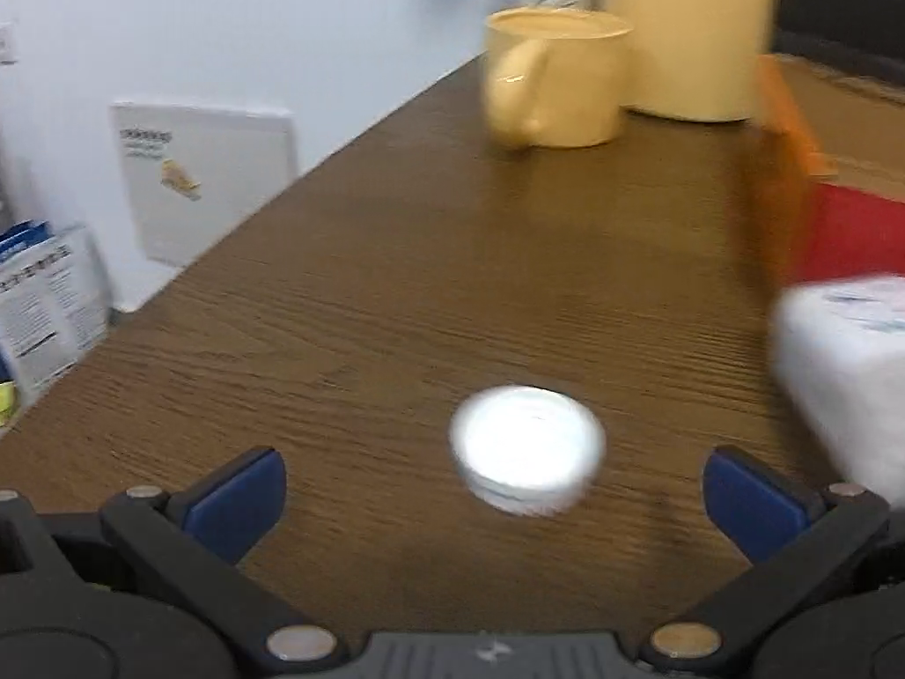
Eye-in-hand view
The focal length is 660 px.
Relative to the yellow mug, does the white bottle cap at [526, 446] belong to the foreground or the background of the shot?
the foreground
Moving straight from the camera at a steady speed, which of the yellow mug or the white bottle cap at [526, 446] would be reached sooner?
the white bottle cap
Does the yellow mug need a smaller clear spot on the shelf than the white bottle cap at [526, 446] before the robot sets it down?
no
If a gripper carried one of them right in front of its camera, which would leave more of the scene visible, the white bottle cap at [526, 446] or the yellow mug?
the white bottle cap
